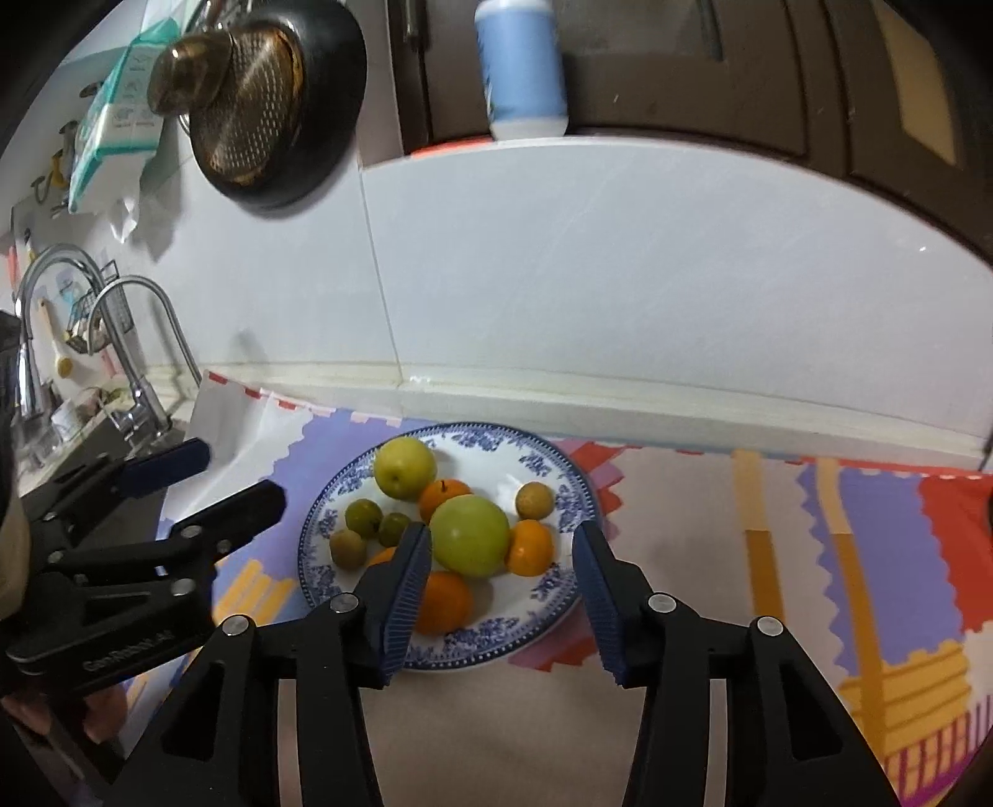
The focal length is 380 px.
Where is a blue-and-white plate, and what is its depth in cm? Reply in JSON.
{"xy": [494, 460], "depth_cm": 31.6}
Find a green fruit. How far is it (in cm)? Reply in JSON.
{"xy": [470, 531], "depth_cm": 20.7}
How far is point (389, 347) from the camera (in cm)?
34.8
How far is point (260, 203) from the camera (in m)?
0.260
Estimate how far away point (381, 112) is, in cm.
23.7
